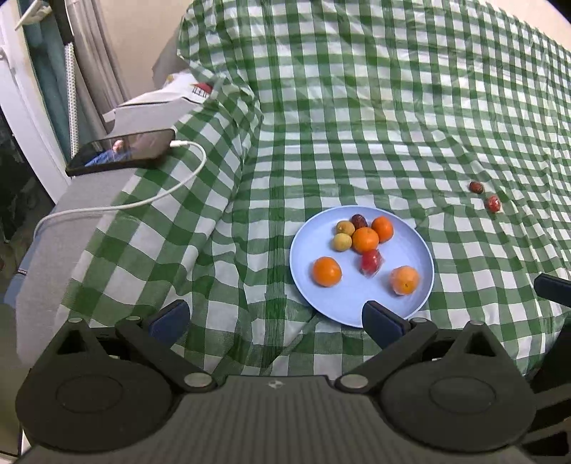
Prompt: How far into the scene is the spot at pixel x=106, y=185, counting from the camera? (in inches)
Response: 10.4 in

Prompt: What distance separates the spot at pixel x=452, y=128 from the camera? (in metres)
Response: 0.542 m

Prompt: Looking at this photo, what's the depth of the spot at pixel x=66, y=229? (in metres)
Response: 0.214 m

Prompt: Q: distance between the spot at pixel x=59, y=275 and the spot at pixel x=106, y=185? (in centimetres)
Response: 12.8 cm

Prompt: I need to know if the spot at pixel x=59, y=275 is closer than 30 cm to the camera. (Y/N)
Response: Y

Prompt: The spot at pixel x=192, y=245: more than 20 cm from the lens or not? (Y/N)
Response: Y

